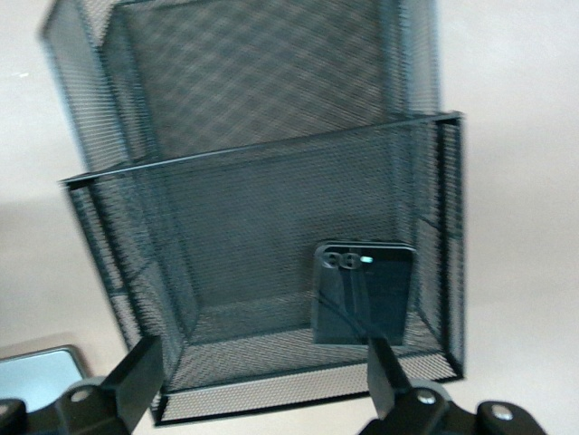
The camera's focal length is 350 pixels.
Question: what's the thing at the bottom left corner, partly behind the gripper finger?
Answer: It's a flat, light blue object with a dark rounded edge, only partly in view.

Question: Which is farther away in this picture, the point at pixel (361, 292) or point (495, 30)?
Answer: point (495, 30)

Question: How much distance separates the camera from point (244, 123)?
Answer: 13.8 inches

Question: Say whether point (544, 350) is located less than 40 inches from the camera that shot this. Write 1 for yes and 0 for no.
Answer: 1

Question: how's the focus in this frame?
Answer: a bit soft and blurry

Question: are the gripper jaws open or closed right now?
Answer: open

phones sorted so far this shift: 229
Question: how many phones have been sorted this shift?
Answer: 229 phones

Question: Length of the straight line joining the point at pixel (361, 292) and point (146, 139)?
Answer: 9.6 inches

